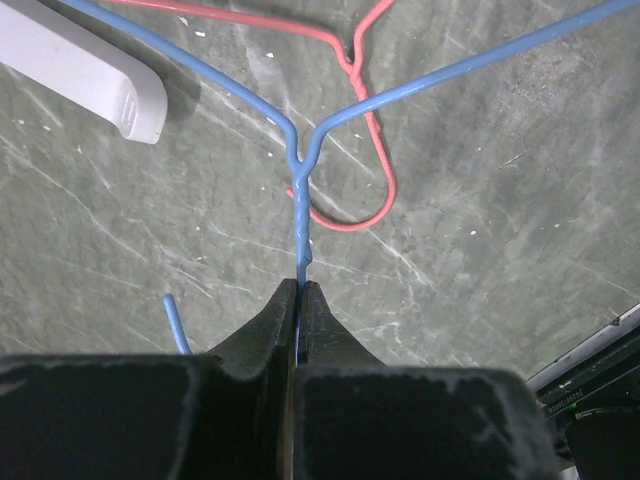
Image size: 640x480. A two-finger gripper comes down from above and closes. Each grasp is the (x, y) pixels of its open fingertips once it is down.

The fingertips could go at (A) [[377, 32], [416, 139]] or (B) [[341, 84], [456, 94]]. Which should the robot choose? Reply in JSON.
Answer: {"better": "A", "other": "finger_hits_object"}

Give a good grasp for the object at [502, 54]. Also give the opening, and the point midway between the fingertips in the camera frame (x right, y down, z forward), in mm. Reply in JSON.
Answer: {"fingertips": [[396, 41], [414, 127]], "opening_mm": 41, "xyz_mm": [41, -72, 181]}

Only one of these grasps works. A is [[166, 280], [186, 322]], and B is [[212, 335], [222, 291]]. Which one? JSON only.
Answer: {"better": "A", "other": "misses"}

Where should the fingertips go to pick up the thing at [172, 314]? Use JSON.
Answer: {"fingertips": [[170, 289], [183, 315]]}

